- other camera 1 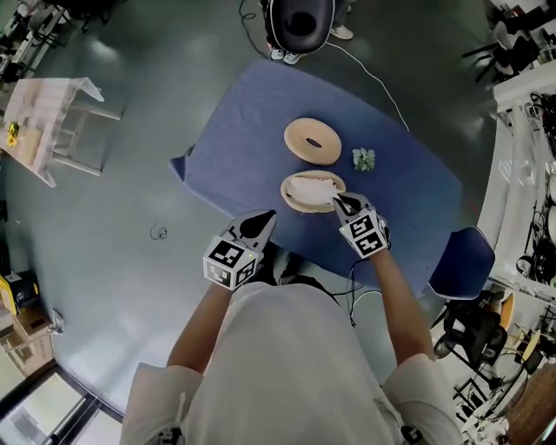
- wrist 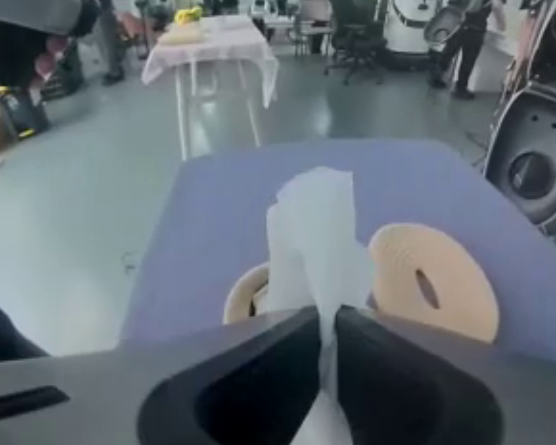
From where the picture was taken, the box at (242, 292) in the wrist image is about 297 mm away.
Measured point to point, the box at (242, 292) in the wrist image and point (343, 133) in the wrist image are 2056 mm apart.
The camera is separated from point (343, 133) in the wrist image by 2126 mm.
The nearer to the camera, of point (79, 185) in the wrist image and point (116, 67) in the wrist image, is point (79, 185) in the wrist image.
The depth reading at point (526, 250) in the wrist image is 384 mm.
